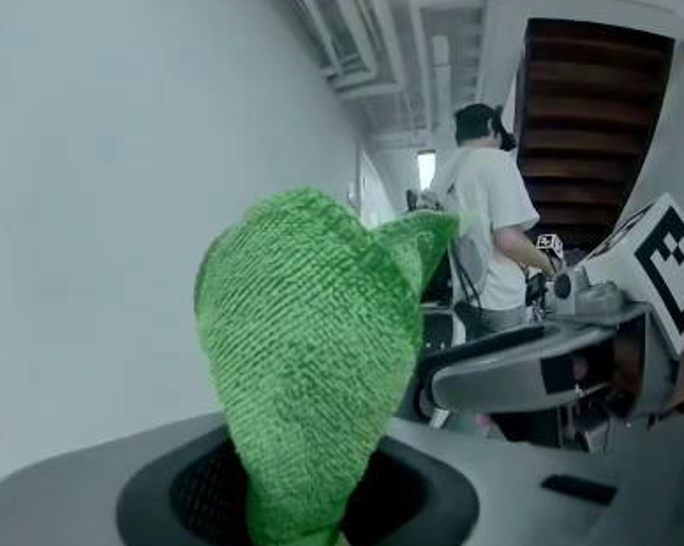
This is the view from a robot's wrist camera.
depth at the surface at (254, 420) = 5.4 cm
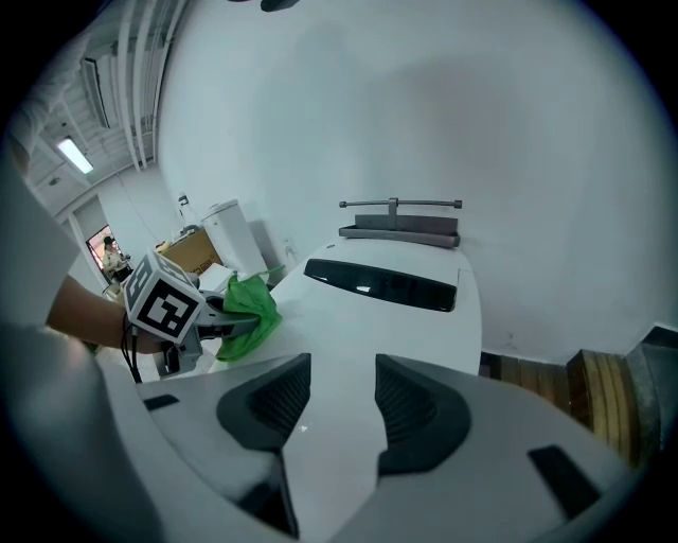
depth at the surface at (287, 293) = 33.3 cm
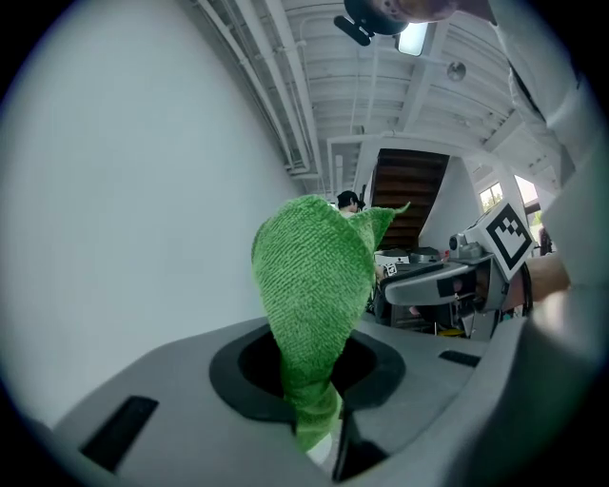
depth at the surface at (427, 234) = 247.9 cm
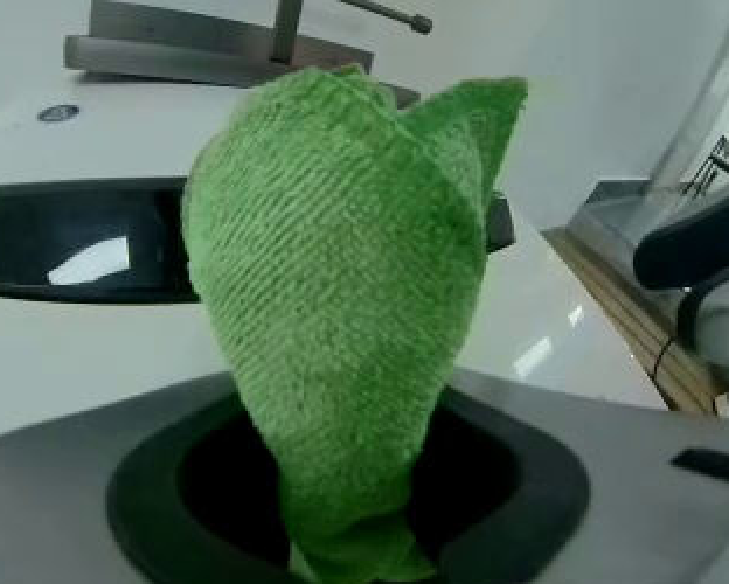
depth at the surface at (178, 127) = 15.4 cm
